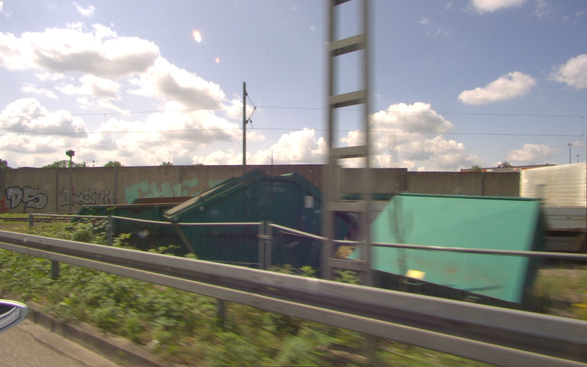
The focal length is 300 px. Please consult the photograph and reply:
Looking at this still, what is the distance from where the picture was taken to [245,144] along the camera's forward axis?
16.3m

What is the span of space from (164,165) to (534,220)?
2525 centimetres

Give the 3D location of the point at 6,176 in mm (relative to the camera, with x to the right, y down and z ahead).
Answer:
(-26806, -1117, 27983)

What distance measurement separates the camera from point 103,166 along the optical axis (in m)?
25.8

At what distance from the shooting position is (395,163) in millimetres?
3001

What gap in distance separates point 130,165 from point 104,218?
72.9 ft

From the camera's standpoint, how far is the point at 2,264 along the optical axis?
17.2 feet

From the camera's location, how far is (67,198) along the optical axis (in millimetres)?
26583

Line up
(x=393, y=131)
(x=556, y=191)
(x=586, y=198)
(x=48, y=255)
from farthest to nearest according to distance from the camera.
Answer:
(x=556, y=191) > (x=586, y=198) > (x=48, y=255) > (x=393, y=131)

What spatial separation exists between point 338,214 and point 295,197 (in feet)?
10.7

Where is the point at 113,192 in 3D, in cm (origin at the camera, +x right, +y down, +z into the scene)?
(-1541, 28, 2563)

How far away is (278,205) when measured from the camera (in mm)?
5344

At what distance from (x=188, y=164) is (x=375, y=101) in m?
24.1

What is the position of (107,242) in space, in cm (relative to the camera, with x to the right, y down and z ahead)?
(-396, 109, 637)

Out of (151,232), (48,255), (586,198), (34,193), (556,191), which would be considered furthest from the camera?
(34,193)

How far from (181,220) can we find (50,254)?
1773 millimetres

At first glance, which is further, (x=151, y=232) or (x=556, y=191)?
(x=556, y=191)

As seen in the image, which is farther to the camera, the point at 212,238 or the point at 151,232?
the point at 151,232

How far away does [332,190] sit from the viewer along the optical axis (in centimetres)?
231

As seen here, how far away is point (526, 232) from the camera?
318 centimetres

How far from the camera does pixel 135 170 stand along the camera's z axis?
995 inches

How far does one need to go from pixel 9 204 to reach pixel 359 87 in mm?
37306

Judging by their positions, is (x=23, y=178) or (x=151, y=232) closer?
(x=151, y=232)
